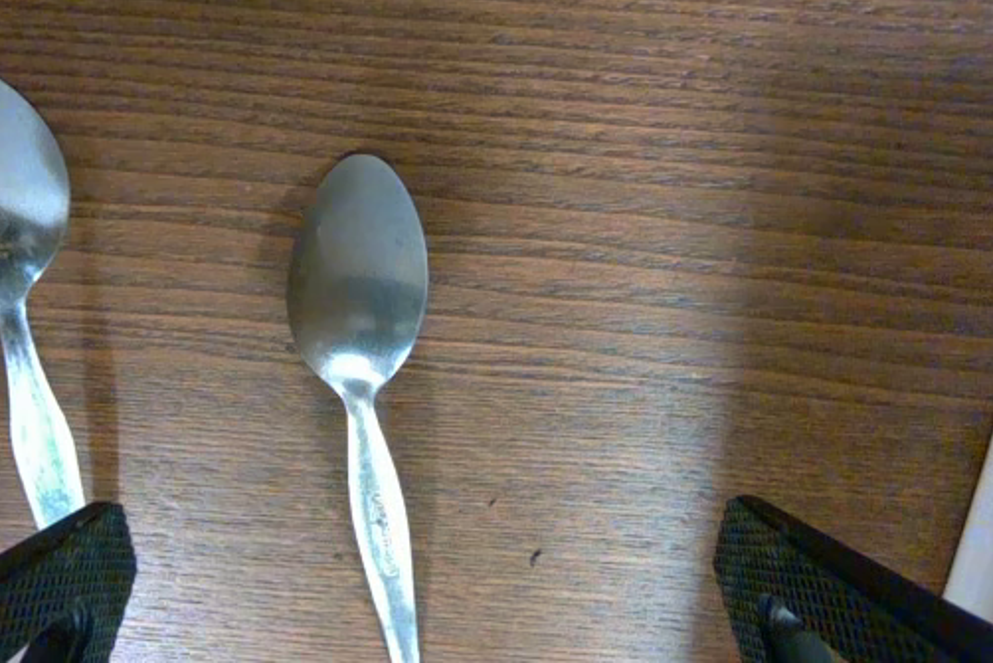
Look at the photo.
sideways + vertical offset from gripper axis to the spoon at pixel column 359, row 260
Answer:
Left by 1.3 centimetres, up by 2.5 centimetres.
How far forward must the end effector still travel before its fingertips draw level with the spoon at pixel column 359, row 260?
Answer:
Approx. 4.6 centimetres.
